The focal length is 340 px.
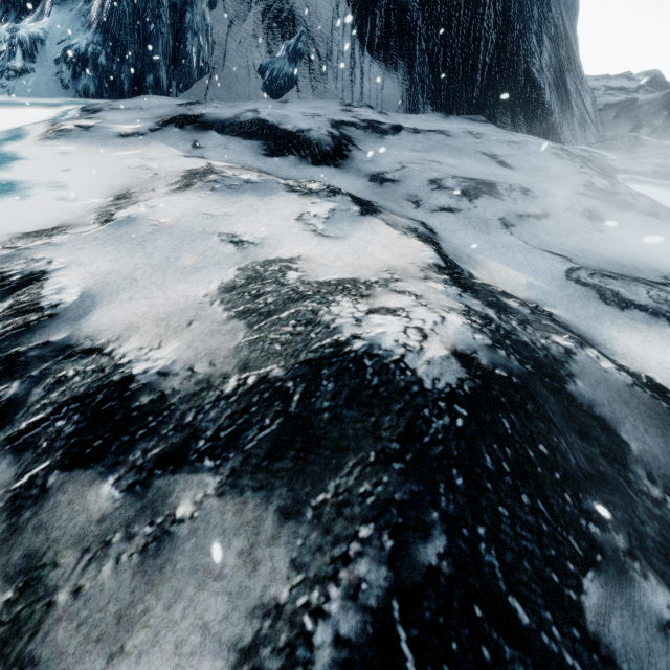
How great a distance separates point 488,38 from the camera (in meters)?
14.5

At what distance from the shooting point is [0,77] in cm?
977

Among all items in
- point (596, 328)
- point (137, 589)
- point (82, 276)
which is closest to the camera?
point (137, 589)

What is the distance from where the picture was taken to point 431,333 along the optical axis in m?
2.19

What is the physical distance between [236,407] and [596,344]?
11.5 ft

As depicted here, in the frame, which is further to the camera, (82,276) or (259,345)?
(82,276)

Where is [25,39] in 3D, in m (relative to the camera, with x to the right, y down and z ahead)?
(-9.18, -8.78, 9.95)

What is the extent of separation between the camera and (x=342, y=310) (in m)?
2.36

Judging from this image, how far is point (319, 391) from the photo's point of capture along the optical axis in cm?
189

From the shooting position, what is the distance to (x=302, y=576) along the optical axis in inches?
55.7

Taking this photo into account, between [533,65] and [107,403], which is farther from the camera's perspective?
[533,65]

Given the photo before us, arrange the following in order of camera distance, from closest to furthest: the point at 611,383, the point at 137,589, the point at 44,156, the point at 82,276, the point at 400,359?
1. the point at 137,589
2. the point at 400,359
3. the point at 611,383
4. the point at 82,276
5. the point at 44,156

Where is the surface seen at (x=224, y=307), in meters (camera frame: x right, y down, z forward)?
(-0.89, -0.22, 2.70)

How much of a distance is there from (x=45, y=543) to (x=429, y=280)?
3.03 meters

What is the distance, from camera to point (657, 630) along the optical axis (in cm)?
149

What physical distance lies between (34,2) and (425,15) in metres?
14.4

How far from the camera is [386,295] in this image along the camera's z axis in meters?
2.60

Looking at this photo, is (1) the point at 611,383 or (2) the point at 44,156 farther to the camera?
(2) the point at 44,156

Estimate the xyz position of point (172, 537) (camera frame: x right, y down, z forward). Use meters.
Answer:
(-0.76, 0.94, 1.56)

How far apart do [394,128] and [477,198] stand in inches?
229

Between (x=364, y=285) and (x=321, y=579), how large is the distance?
2.00 meters

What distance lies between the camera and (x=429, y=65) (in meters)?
14.3

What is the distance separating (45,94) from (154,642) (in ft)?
47.4
